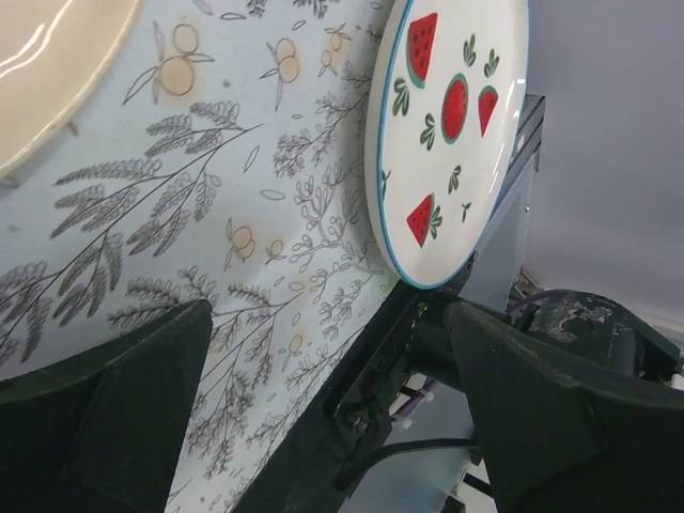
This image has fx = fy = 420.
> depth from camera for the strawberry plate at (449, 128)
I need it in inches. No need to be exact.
Close to 10 inches.
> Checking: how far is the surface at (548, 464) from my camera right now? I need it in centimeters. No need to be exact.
It's about 8 centimeters away.
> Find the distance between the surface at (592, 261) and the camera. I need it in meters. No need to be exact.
0.53 meters from the camera.
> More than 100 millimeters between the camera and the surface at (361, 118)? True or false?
true
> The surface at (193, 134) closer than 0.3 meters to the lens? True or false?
true
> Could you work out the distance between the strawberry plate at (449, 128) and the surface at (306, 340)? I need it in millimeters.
Around 157 millimeters, point to point.
